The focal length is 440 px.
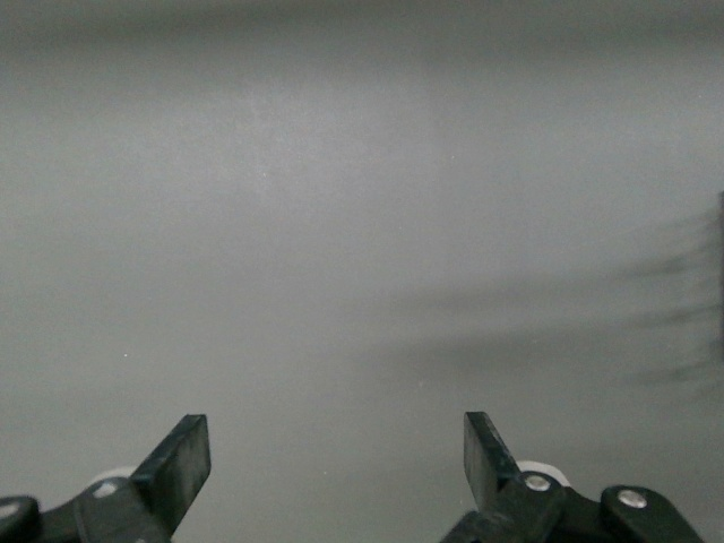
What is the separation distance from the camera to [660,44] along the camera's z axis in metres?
0.50

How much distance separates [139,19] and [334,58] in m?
0.23

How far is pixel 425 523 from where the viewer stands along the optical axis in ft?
2.00

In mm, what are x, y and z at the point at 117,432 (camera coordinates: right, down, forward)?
(-340, 214, 595)

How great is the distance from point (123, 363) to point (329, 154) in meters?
0.39

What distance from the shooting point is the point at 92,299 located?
22.23 inches

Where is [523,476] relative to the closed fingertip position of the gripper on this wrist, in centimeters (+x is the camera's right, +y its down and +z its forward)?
(5.0, -1.1, -5.4)

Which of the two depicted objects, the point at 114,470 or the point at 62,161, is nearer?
the point at 62,161

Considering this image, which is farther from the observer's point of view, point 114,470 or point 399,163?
point 114,470

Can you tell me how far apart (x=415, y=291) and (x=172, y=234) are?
314 millimetres

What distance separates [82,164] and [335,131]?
31.6 cm

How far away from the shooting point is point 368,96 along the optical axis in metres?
0.52

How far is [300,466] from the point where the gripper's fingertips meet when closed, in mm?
485

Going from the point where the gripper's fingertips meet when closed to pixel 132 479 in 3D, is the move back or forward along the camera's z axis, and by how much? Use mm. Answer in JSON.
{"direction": "back", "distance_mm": 50}

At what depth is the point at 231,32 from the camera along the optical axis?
50.9cm

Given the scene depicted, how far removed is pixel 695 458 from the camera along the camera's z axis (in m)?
0.59

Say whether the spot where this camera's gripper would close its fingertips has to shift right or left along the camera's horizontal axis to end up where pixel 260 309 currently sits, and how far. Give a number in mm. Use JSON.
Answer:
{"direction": "left", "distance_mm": 124}

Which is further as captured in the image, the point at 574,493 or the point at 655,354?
the point at 655,354

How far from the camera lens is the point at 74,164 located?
1.761 feet

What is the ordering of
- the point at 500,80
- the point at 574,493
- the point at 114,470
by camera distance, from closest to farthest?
the point at 574,493, the point at 500,80, the point at 114,470

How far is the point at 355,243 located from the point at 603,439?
0.42m

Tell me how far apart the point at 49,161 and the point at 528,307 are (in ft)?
2.05

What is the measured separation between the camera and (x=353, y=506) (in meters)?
0.61

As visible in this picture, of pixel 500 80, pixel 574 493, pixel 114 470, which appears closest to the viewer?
pixel 574 493

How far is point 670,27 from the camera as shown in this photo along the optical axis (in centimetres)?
50.0

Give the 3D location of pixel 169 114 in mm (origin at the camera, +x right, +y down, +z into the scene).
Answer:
(-237, -195, 525)

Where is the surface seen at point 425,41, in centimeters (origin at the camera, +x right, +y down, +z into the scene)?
(7.0, -27.4, 50.7)
